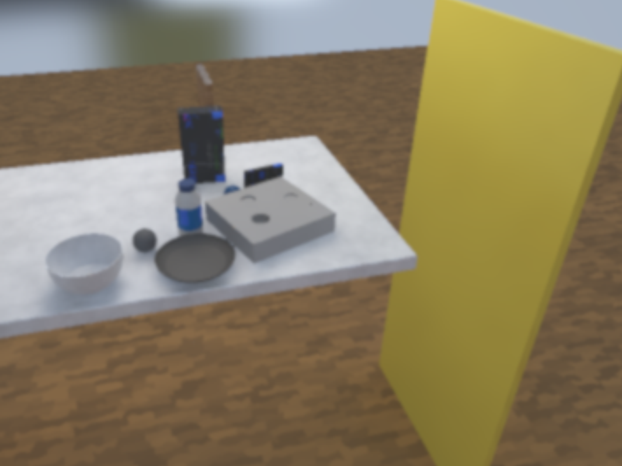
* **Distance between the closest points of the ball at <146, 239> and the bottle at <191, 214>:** 5 centimeters
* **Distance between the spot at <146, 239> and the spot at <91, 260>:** 10 centimeters
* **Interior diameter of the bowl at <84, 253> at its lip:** 11 centimeters
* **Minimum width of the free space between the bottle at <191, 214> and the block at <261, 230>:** 2 centimeters
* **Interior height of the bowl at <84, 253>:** 5 centimeters
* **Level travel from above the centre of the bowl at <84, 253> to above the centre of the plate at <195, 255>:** 17 centimeters
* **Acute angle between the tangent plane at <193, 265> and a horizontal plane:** 0 deg
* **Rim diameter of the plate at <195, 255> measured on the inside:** 13 centimeters
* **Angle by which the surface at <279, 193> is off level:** 1 deg
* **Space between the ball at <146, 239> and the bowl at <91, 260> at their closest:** 4 centimeters
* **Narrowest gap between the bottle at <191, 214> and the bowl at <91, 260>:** 12 centimeters
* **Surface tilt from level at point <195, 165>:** 90 deg
